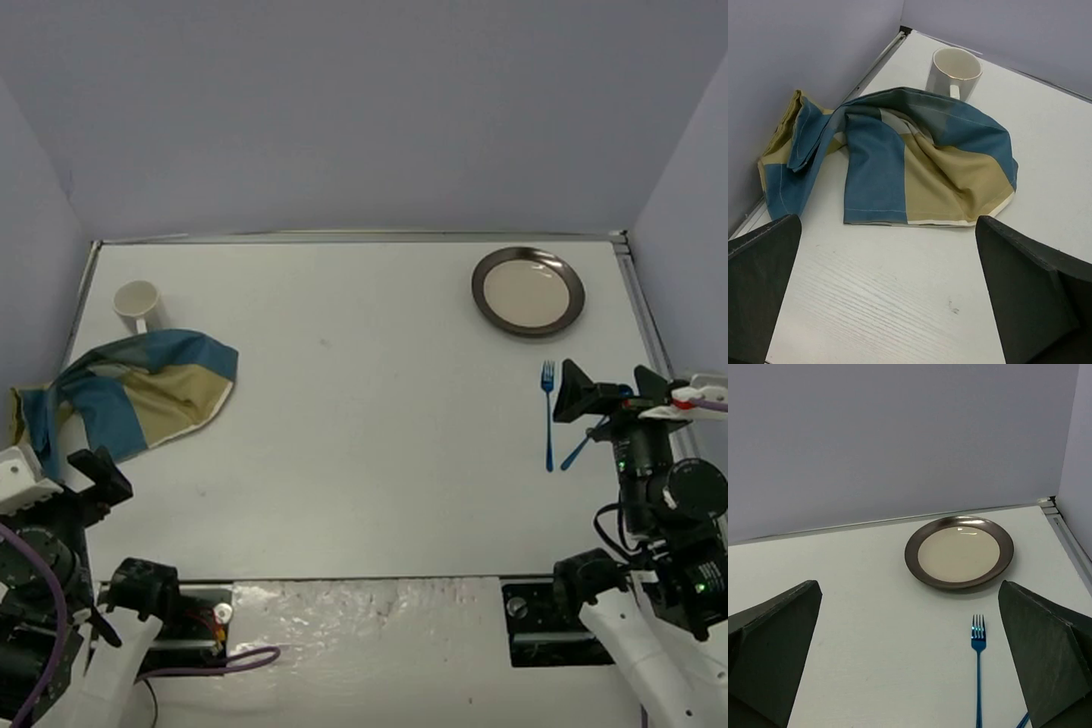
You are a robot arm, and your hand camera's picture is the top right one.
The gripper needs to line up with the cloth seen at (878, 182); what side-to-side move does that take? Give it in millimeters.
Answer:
26 mm to the left
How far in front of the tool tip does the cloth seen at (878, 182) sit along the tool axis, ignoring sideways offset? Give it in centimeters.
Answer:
20.0 cm
